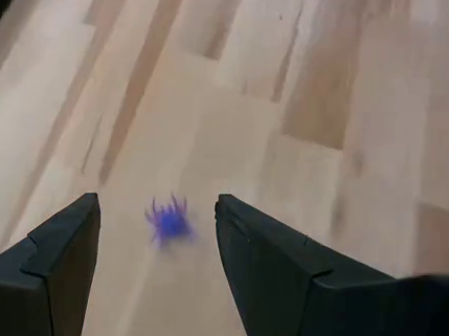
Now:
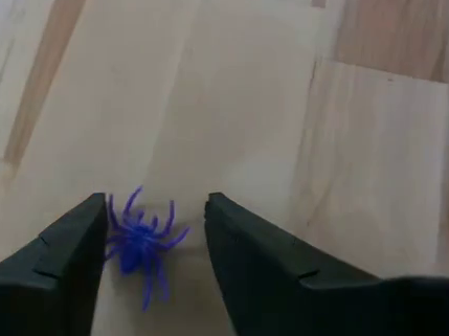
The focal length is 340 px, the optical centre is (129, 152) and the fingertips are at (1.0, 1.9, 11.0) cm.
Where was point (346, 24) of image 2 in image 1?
[290, 112]
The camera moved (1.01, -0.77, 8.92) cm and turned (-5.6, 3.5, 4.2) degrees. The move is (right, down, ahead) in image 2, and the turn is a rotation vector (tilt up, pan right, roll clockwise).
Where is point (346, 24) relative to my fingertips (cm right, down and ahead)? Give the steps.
Same point in image 1: (290, 112)
Lens distortion: small
Corrected for the turn = (290, 112) rotated by (5.6, -3.5, -4.2) degrees = (263, 68)
Shift in x = 263 - 346 = -83 px
Pixels from centre = 263 - 129 = 134 px
Depth = (focal length × move right - pixels from centre × move ahead) / shift = (340 × 1.01 - 134 × 8.92) / (-83) = (343.4 - 1195.28) / (-83) = -851.88 / (-83) = 10.3 cm
Right of the camera = (x - centre x) × depth / focal length = (346 - 129) × 10.3 / 340 = 6.6 cm
Down from the camera = (y - centre y) × depth / focal length = (24 - 152) × 10.3 / 340 = -3.9 cm
From the fingertips = (right, down, depth) - fingertips = (6.6, -3.9, 10.3) - (1.0, 1.9, 11.0) = (5.6, -5.8, -0.7) cm
Between the fingers? no
